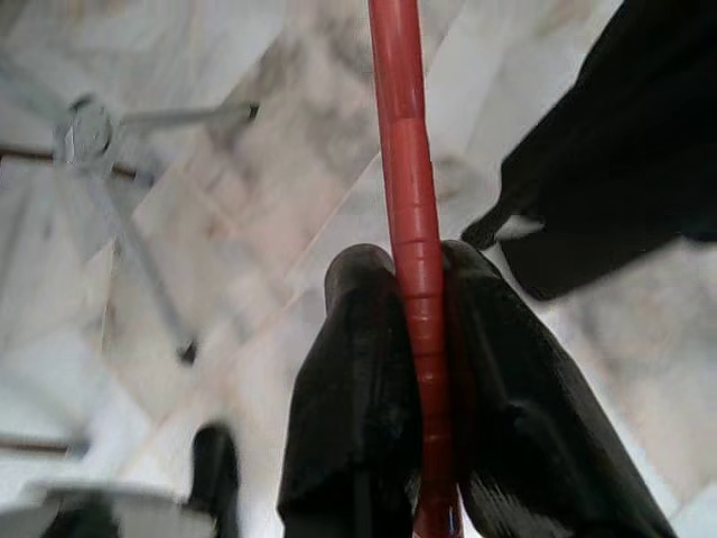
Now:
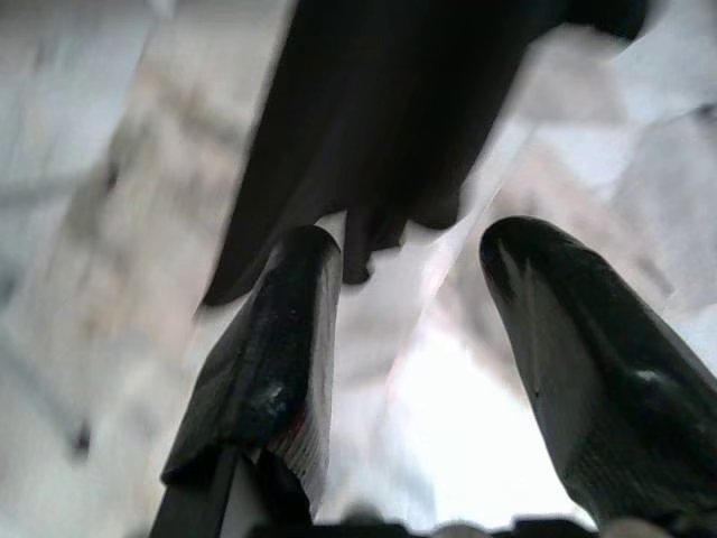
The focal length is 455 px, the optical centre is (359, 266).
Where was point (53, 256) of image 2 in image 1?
[189, 158]
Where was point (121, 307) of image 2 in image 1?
[240, 218]
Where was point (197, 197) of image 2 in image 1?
[327, 125]
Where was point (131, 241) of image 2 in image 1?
[259, 157]
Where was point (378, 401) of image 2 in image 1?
hidden
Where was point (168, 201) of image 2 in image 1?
[299, 124]
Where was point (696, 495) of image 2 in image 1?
on the gripper
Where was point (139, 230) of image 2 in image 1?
[268, 148]
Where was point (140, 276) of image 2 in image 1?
[262, 192]
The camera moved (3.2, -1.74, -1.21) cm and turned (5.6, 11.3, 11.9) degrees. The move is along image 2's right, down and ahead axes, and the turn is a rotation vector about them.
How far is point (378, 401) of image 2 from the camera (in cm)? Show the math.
In image 1: hidden, so can't triangulate
Estimated depth ≈ 68.2 cm
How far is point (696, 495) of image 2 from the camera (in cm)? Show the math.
In image 1: it moves with the camera, so can't triangulate
Estimated depth ≈ 6.0 cm
